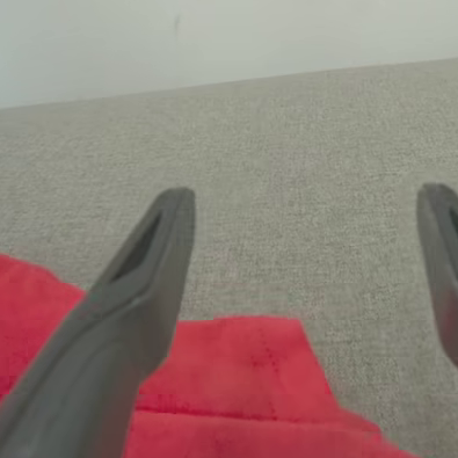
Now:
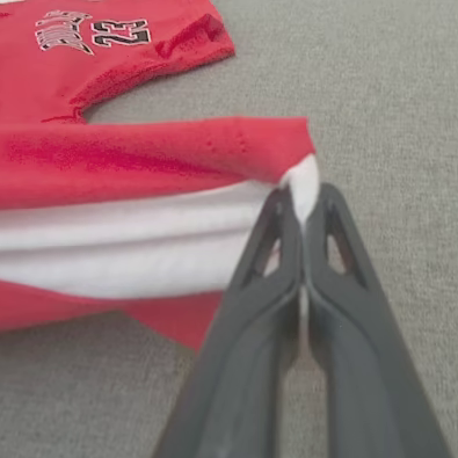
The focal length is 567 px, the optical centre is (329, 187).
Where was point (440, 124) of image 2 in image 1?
[307, 296]
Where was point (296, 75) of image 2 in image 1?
hidden
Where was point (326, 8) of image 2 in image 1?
[187, 142]
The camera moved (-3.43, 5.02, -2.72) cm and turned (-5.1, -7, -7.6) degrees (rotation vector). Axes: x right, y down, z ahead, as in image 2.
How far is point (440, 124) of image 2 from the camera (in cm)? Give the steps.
In image 1: (307, 296)
Lens distortion: small
Corrected for the turn = (307, 296) rotated by (5.1, 7, 7.6) degrees = (365, 245)
Shift in y = 245 - 124 = 121 px
Pixels from centre = 245 - 187 = 58 px
Depth = (focal length * move down - pixels from centre * move ahead) / shift = (567 * 5.02 - 58 * (-2.72)) / 121 = (2846.34 - (-157.76)) / 121 = 3004.1 / 121 = 24.8 cm
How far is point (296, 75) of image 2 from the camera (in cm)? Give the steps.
In image 1: hidden, so can't triangulate
Depth by eye ≈ 28.9 cm
